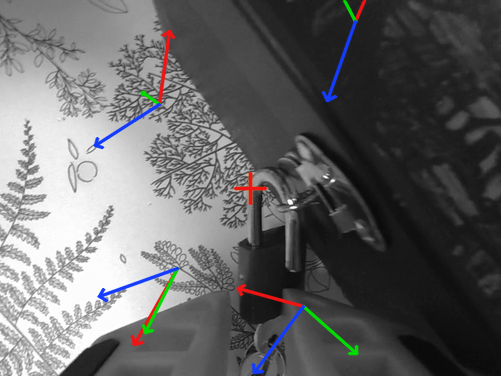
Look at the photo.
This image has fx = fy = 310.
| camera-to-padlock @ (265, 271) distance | 8.9 centimeters |
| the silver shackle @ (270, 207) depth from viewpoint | 11.0 centimeters |
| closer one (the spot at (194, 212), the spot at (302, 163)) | The spot at (302, 163) |
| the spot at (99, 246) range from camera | 10.4 centimeters |
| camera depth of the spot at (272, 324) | 10.5 centimeters |
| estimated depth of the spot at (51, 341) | 9.9 centimeters |
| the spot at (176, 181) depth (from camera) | 10.9 centimeters |
